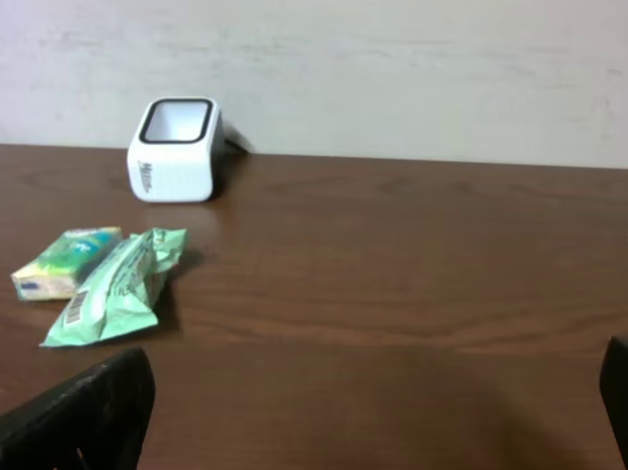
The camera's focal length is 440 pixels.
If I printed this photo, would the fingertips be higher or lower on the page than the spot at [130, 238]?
lower
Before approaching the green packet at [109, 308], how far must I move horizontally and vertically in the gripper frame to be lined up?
left 17.8 cm and down 10.4 cm
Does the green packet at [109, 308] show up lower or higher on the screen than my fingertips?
higher
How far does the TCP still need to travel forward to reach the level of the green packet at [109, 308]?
17.4 cm
